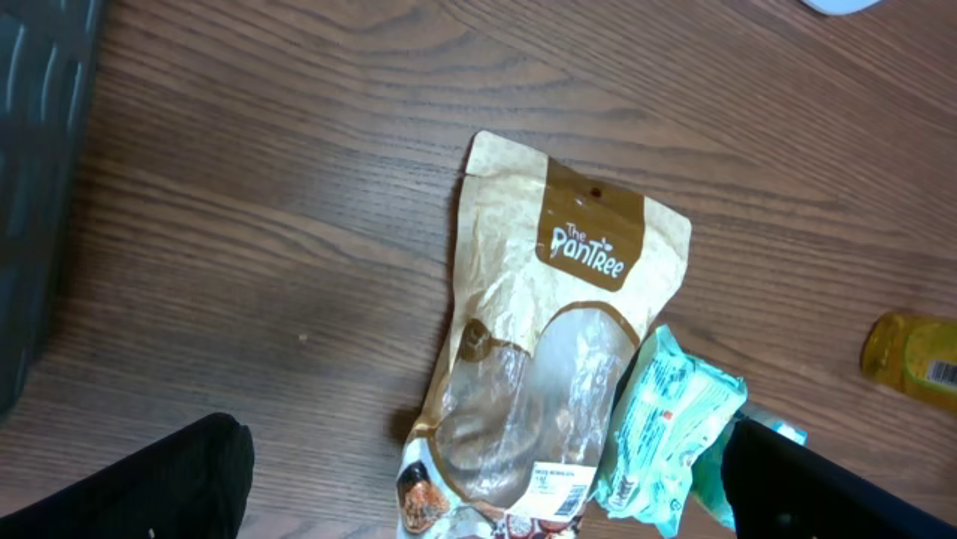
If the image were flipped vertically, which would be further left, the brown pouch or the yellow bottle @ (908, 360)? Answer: the brown pouch
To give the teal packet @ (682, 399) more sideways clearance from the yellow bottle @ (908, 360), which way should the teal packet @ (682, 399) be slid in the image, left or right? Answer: left
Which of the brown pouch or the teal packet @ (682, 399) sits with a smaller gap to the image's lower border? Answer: the teal packet
